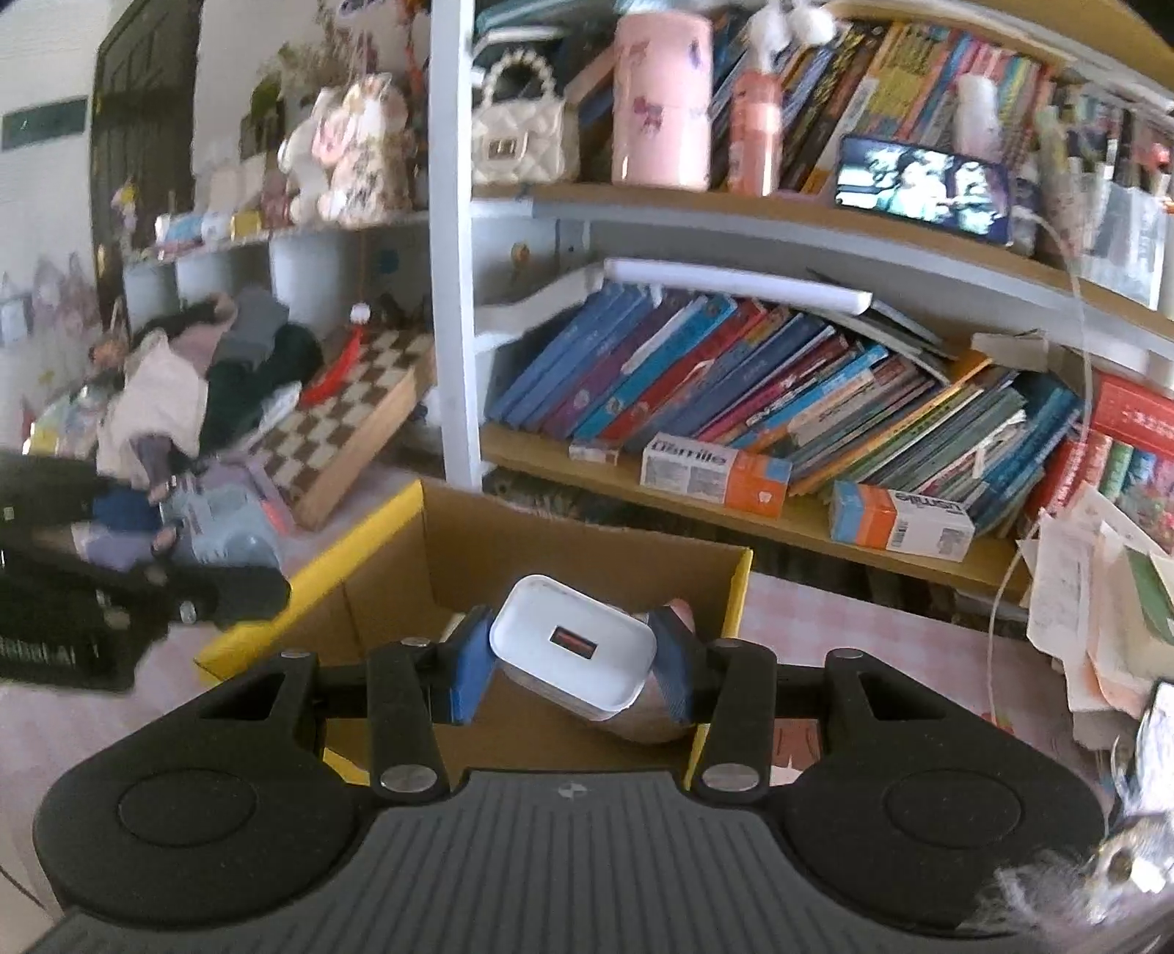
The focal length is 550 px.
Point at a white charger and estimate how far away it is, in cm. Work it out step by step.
Pixel: (573, 646)
Endpoints: (547, 697), (595, 600)
Apparent size = √((595 - 547)² + (697 - 600)²) = 108 px
Physical size ≈ 2.8 cm
Depth = focal length · physical size / apparent size = 550 · 2.8 / 108 = 14.3 cm
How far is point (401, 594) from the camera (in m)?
0.394
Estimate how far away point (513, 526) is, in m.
0.374
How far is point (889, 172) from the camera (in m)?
0.332
